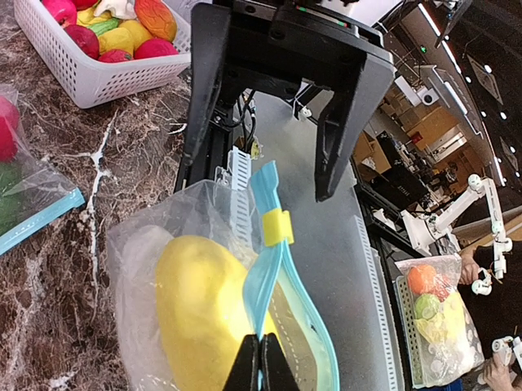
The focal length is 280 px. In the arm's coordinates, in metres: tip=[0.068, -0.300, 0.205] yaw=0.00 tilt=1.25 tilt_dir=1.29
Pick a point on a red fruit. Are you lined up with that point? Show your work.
Red fruit: pixel (82, 36)
Spot straight below the gripper: (126, 366)
Gap right in the picture ≈ -0.203 m
Gap up in the picture ≈ 0.325 m
Picture right, in the arm's axes = (cos(yaw), sin(yaw)) = (cos(0.00), sin(0.00)) = (1.000, 0.000)
Picture up, in the arm's axes = (-sin(yaw), cos(yaw)) = (0.000, 1.000)
Move = gap right * picture right + gap up * picture up = -0.203 * (1.000, 0.000) + 0.325 * (0.000, 1.000) = (-0.203, 0.325) m
Goal = tip + move = (0.068, -0.300) + (-0.203, 0.325) = (-0.135, 0.025) m
Distance to move = sqrt((-0.203)^2 + 0.325^2) = 0.383 m
Lined up (within 0.02 m)? 0.383 >= 0.02, so no
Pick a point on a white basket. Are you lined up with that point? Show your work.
White basket: pixel (93, 83)
Spot straight below the gripper: (126, 366)
Gap right in the picture ≈ -0.143 m
Gap up in the picture ≈ 0.258 m
Picture right, in the arm's axes = (cos(yaw), sin(yaw)) = (cos(0.00), sin(0.00)) = (1.000, 0.000)
Picture up, in the arm's axes = (-sin(yaw), cos(yaw)) = (0.000, 1.000)
Move = gap right * picture right + gap up * picture up = -0.143 * (1.000, 0.000) + 0.258 * (0.000, 1.000) = (-0.143, 0.258) m
Goal = tip + move = (0.068, -0.300) + (-0.143, 0.258) = (-0.075, -0.042) m
Distance to move = sqrt((-0.143)^2 + 0.258^2) = 0.295 m
Lined up (within 0.02 m)? 0.295 >= 0.02, so no
